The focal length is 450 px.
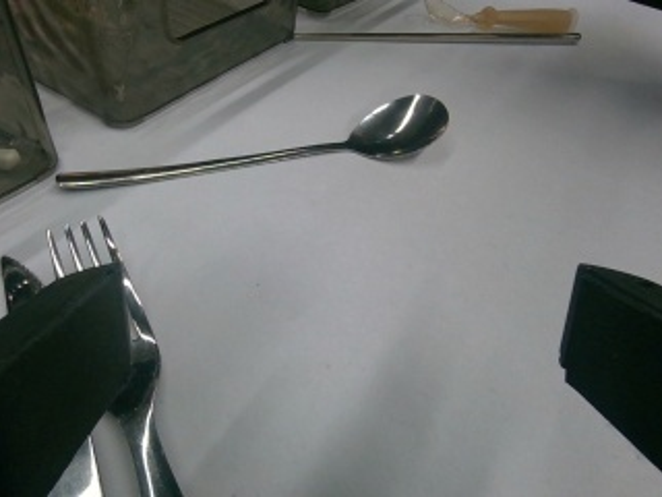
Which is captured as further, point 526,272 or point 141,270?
point 526,272

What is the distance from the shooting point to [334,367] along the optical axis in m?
0.151

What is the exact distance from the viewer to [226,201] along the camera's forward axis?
0.191m

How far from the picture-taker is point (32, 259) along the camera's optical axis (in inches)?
6.09

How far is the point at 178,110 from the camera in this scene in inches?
8.85

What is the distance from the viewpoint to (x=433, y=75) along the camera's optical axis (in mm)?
297

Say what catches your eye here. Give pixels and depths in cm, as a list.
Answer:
- fork (143, 373): 13.4 cm

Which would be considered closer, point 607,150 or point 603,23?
point 607,150

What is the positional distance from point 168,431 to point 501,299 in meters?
0.132

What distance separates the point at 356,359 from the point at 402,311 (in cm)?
2.8

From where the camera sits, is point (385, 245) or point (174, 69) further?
point (174, 69)

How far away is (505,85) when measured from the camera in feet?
0.997

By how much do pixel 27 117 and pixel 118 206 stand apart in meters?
0.046

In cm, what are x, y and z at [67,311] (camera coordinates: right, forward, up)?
(-3.9, 6.4, -0.9)

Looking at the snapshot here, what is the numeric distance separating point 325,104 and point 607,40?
11.32 inches

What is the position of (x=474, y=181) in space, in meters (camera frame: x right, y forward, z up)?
(0.072, 0.231, 0.034)

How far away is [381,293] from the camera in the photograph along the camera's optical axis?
0.175 m

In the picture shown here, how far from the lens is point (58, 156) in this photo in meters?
0.190
